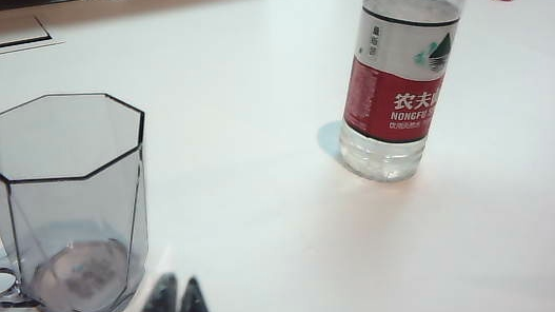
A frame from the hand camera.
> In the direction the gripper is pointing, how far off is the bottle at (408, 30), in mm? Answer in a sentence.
Depth-wise, along the approach, the bottle at (408, 30) lies in front of the fingers by 231 mm.
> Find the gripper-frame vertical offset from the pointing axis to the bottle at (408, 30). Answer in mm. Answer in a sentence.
The up/down offset of the bottle at (408, 30) from the tool axis, in the tool frame, is 29 mm down.
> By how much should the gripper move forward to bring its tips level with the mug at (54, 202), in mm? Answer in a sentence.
Ignoring sideways offset, the mug at (54, 202) is ahead of the fingertips along the gripper's axis by 98 mm.
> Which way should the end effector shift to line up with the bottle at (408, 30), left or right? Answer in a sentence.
With the gripper as reference, the bottle at (408, 30) sits to the right.
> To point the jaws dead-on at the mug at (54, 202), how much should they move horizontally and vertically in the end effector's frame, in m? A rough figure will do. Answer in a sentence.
To line the gripper up with the mug at (54, 202) in its own frame, it should move 0.07 m left and 0.06 m down.
